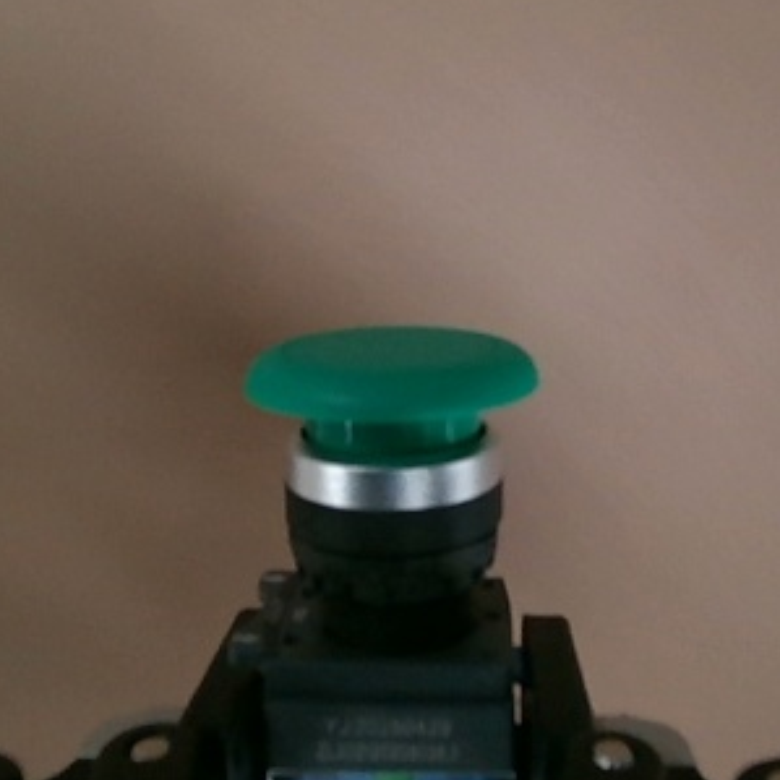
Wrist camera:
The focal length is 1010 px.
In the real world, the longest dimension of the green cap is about 1.5 inches.
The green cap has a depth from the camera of 5.5 inches.
